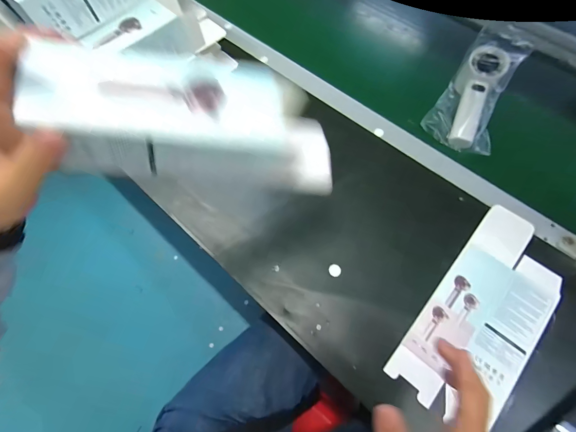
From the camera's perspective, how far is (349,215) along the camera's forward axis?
452mm

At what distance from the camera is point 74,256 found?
2.019ft

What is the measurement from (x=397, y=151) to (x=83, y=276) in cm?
66.9

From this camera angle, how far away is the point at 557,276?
0.37 meters

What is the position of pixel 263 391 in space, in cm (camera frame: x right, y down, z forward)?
(-3.5, 25.9, 43.3)

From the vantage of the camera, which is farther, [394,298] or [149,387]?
[149,387]

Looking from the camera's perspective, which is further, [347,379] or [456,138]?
[456,138]

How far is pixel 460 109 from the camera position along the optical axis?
45.4 cm

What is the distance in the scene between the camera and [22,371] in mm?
547

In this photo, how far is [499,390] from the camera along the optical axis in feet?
1.05

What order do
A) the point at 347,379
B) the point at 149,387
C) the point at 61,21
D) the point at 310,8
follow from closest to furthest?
the point at 347,379
the point at 61,21
the point at 149,387
the point at 310,8

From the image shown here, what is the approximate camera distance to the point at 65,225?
0.59 meters

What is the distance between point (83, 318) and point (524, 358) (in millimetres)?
763

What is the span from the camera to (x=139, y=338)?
698mm

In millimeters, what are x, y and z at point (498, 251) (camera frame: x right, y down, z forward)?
(271, 46, 378)

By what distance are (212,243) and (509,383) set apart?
0.41 m

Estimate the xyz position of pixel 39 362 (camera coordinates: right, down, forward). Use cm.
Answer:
(-47.9, 28.2, 56.8)

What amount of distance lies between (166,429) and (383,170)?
0.50m

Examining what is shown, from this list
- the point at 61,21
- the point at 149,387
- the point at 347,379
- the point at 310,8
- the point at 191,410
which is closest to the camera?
the point at 347,379

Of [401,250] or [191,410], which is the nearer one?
[401,250]

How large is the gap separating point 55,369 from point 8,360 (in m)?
0.08

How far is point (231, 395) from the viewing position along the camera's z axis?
436 mm

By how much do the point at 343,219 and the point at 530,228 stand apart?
0.24m
